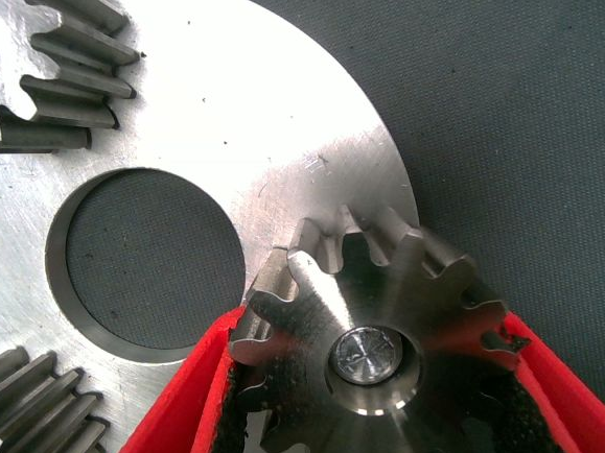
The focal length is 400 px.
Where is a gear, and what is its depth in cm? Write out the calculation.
Position in the image: (335, 300)
Opposite edges: (232, 337), (502, 337)
Size in the image = 502 - 232 = 270 px
Real size ≈ 4.8 cm
Depth = focal length × real size / size in the image = 400 × 4.8 / 270 = 7.1 cm
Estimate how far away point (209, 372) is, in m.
0.074
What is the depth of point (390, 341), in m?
0.071
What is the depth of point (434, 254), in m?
0.071
